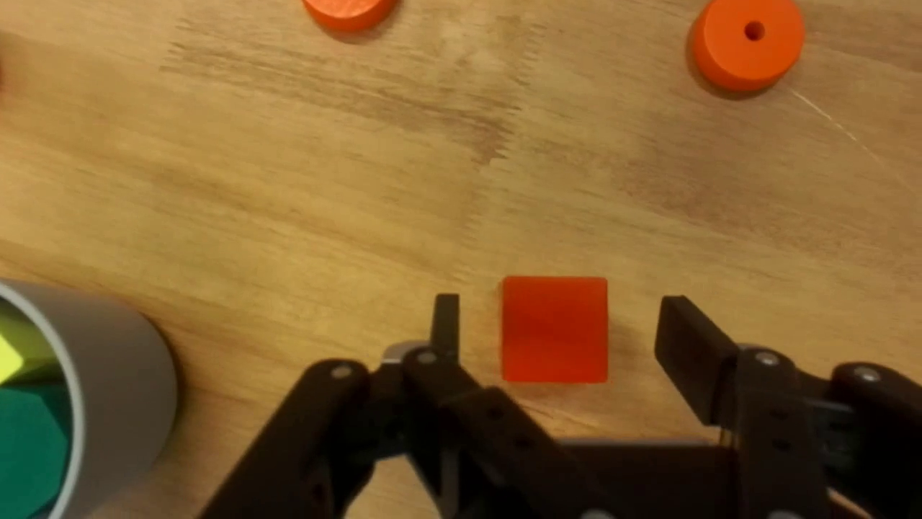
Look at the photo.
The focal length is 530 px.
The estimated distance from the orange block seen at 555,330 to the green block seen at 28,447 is 0.156m.
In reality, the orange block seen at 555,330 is 0.033m wide.
